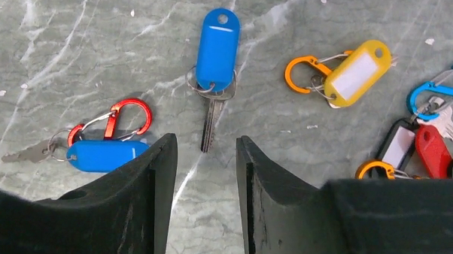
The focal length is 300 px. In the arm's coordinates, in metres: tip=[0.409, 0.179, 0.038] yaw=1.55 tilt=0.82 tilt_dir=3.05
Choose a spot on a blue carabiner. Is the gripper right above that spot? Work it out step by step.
Blue carabiner: at (440, 89)
Where the gripper would land: (209, 129)
Gap right in the picture ≈ 0.148 m
Gap up in the picture ≈ 0.025 m
Picture right, in the arm's axes = (cos(yaw), sin(yaw)) = (cos(1.55), sin(1.55)) = (0.021, 1.000)
Picture up, in the arm's axes = (-sin(yaw), cos(yaw)) = (-1.000, 0.021)
Move = gap right × picture right + gap up × picture up = 0.148 × (0.021, 1.000) + 0.025 × (-1.000, 0.021) = (-0.022, 0.149) m
Target = tip + move = (0.409, 0.179) + (-0.022, 0.149) = (0.387, 0.328) m
Length of the move = √((-0.022)² + 0.149²) = 0.151 m
Lined up (within 0.02 m)? 0.151 ≥ 0.02, so no
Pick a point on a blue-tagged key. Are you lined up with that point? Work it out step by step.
Blue-tagged key: at (90, 155)
Where the gripper would land: (209, 129)
Gap right in the picture ≈ -0.066 m
Gap up in the picture ≈ -0.013 m
Picture right, in the arm's axes = (cos(yaw), sin(yaw)) = (cos(1.55), sin(1.55)) = (0.021, 1.000)
Picture up, in the arm's axes = (-sin(yaw), cos(yaw)) = (-1.000, 0.021)
Move = gap right × picture right + gap up × picture up = -0.066 × (0.021, 1.000) + (-0.013) × (-1.000, 0.021) = (0.012, -0.066) m
Target = tip + move = (0.409, 0.179) + (0.012, -0.066) = (0.421, 0.113) m
Length of the move = √(0.012² + (-0.066)²) = 0.067 m
Lined up (within 0.02 m)? 0.067 ≥ 0.02, so no
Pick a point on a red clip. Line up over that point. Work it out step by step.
Red clip: at (435, 155)
Where the gripper would land: (209, 129)
Gap right in the picture ≈ 0.145 m
Gap up in the picture ≈ -0.017 m
Picture right, in the arm's axes = (cos(yaw), sin(yaw)) = (cos(1.55), sin(1.55)) = (0.021, 1.000)
Picture up, in the arm's axes = (-sin(yaw), cos(yaw)) = (-1.000, 0.021)
Move = gap right × picture right + gap up × picture up = 0.145 × (0.021, 1.000) + (-0.017) × (-1.000, 0.021) = (0.020, 0.145) m
Target = tip + move = (0.409, 0.179) + (0.020, 0.145) = (0.429, 0.324) m
Length of the move = √(0.020² + 0.145²) = 0.146 m
Lined up before the move (within 0.02 m)? 0.146 ≥ 0.02, so no
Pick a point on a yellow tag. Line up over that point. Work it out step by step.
Yellow tag: at (360, 71)
Where the gripper would land: (209, 129)
Gap right in the picture ≈ 0.089 m
Gap up in the picture ≈ 0.036 m
Picture right, in the arm's axes = (cos(yaw), sin(yaw)) = (cos(1.55), sin(1.55)) = (0.021, 1.000)
Picture up, in the arm's axes = (-sin(yaw), cos(yaw)) = (-1.000, 0.021)
Move = gap right × picture right + gap up × picture up = 0.089 × (0.021, 1.000) + 0.036 × (-1.000, 0.021) = (-0.034, 0.090) m
Target = tip + move = (0.409, 0.179) + (-0.034, 0.090) = (0.375, 0.269) m
Length of the move = √((-0.034)² + 0.090²) = 0.096 m
Lined up before the move (within 0.02 m)? 0.096 ≥ 0.02, so no
